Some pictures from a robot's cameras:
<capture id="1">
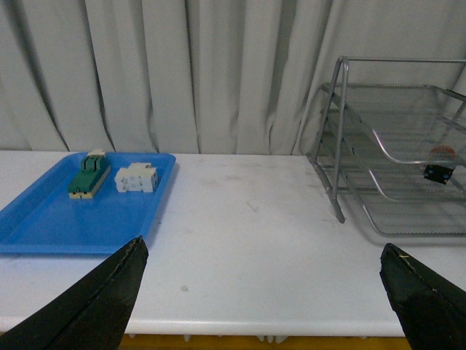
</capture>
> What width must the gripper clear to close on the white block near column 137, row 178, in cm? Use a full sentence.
The width across the white block near column 137, row 178 works out to 8 cm.
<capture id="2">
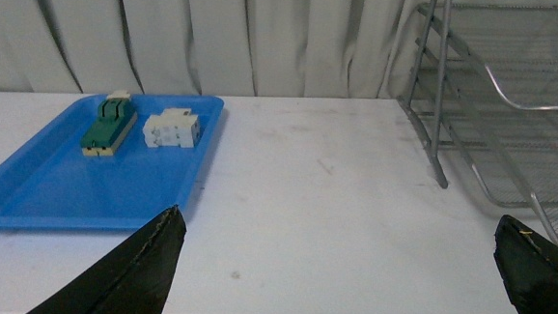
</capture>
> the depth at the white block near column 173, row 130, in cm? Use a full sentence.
Relative to the camera, the white block near column 173, row 130 sits at a depth of 58 cm.
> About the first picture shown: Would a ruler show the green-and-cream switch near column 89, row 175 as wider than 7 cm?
no
